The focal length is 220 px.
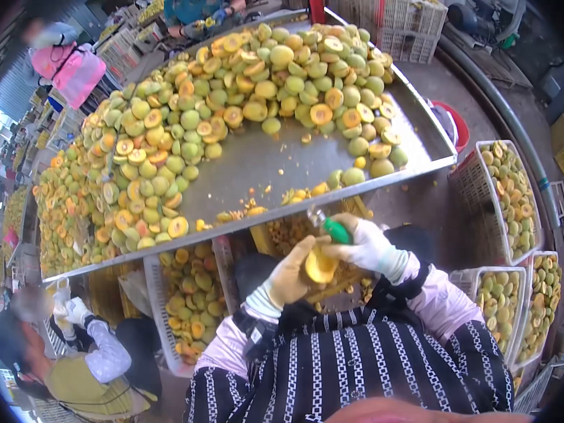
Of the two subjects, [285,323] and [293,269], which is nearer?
[293,269]

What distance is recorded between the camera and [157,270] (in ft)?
2.53

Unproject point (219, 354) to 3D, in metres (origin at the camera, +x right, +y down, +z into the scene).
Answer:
(-0.102, 0.237, 0.289)

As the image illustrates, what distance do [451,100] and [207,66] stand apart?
1524 mm

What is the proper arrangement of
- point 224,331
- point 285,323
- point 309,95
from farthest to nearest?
1. point 309,95
2. point 285,323
3. point 224,331

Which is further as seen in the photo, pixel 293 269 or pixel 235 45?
pixel 235 45

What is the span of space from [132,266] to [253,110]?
3.034 ft

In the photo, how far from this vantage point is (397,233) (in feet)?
2.90

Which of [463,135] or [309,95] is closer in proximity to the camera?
[309,95]

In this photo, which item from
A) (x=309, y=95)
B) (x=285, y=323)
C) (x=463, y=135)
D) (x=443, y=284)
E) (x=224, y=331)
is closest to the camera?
(x=443, y=284)

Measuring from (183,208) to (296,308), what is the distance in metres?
0.45

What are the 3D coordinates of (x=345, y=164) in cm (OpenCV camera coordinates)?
(16.9, -12.6, 55.0)

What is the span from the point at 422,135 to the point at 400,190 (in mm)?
415

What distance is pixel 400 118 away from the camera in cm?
55.4

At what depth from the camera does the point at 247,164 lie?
61.6 cm

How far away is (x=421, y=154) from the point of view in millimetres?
508

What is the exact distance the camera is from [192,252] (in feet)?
2.63

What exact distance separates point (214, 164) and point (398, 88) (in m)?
0.68

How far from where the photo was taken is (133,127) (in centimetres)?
49.9

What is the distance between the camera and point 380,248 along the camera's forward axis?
30.1 centimetres

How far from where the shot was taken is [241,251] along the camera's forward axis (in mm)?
887

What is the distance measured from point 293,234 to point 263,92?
1.915 feet

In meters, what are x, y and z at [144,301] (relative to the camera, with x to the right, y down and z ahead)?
(-0.640, 0.423, 0.794)
